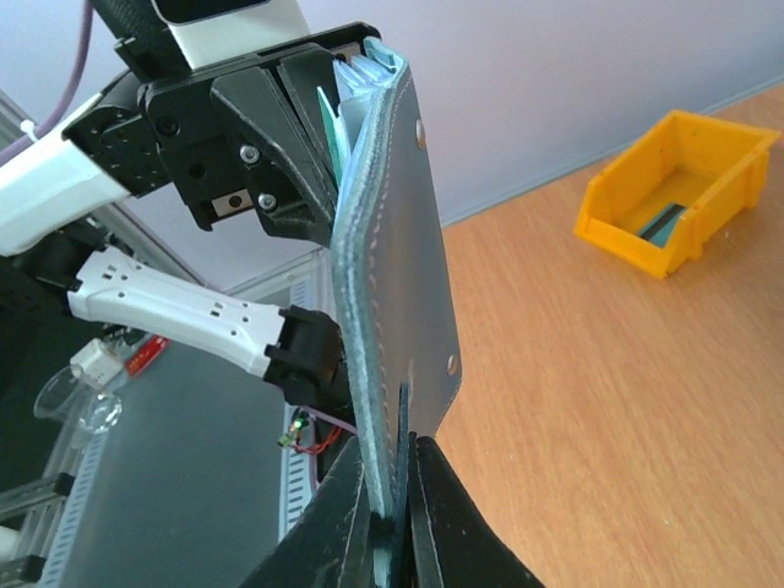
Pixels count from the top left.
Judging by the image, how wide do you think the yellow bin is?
0.131 m

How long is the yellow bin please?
0.186 m

